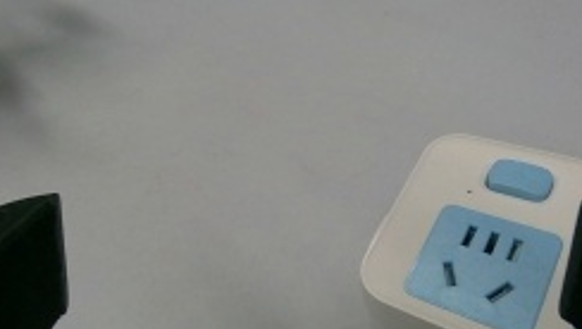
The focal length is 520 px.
Q: What's the spatial distance between point <294, 239> and the strip at pixel <516, 268>? Report lengths in mm. Just the number.
A: 85
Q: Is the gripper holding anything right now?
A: No, there is nothing visible between the gripper's fingers.
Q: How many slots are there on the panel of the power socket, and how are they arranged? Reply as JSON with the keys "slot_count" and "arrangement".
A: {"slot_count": 5, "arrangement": "a row of three slots with two angled slots below"}
Q: Estimate the real-world distance between point <416, 263> and point <320, 127>. Report lengths in mm. Just the number.
A: 104
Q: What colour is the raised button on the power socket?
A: The button is light blue.
